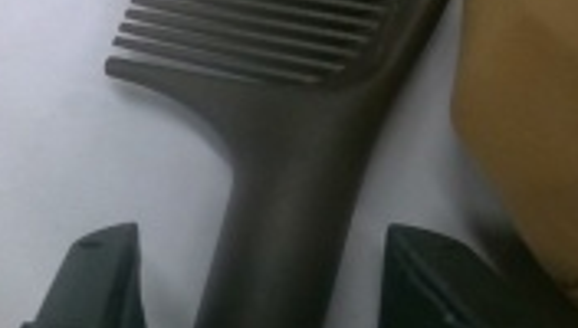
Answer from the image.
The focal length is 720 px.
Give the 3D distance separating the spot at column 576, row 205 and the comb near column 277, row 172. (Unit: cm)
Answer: Straight line: 4.0 centimeters.
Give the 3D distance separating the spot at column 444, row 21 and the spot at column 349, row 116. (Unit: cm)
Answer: Straight line: 2.6 centimeters.
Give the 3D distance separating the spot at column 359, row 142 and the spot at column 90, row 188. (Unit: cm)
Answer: Straight line: 4.5 centimeters.
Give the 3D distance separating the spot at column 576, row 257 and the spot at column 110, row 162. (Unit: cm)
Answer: Straight line: 7.4 centimeters.
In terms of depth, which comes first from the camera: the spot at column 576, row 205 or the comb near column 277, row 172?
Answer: Should be the spot at column 576, row 205.
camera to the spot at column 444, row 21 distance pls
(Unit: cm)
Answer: 12.2 centimeters or so.
